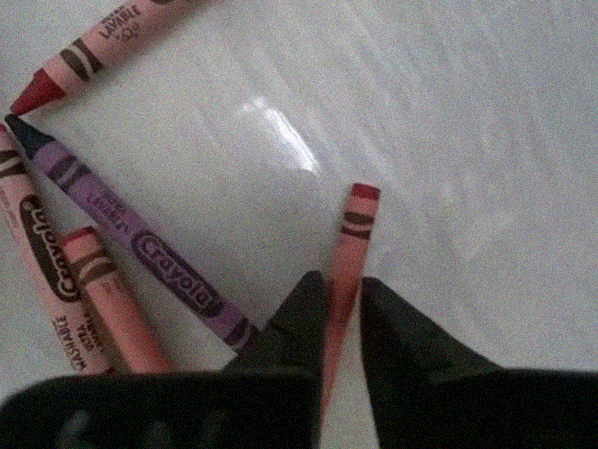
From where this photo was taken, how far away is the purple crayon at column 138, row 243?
4.0 in
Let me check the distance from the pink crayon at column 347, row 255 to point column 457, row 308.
1.3 in
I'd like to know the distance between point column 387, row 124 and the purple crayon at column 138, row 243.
2.8 in
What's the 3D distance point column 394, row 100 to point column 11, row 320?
4.6 in
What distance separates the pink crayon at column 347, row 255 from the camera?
4.1 in
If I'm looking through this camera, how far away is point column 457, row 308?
4.2 in
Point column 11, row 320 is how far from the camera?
4.1 in
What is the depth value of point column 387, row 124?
4.2 in
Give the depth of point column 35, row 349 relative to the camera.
4.1 in
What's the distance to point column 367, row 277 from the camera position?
4.0 in
